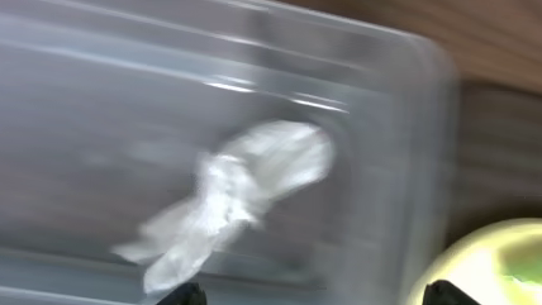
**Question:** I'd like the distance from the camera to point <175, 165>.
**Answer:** Roughly 249 mm.

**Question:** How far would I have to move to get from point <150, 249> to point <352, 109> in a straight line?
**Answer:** Roughly 147 mm.

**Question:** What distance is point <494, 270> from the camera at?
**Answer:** Roughly 247 mm.

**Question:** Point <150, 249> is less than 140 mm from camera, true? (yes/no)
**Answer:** No.

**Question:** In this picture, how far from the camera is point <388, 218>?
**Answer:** Roughly 250 mm.

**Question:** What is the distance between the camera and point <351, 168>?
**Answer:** Roughly 250 mm.

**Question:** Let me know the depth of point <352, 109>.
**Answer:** Roughly 257 mm.

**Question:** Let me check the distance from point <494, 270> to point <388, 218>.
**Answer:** Roughly 77 mm.

